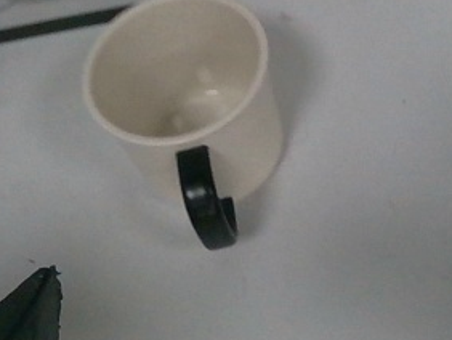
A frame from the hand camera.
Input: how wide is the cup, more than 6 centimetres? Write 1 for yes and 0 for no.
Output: 1
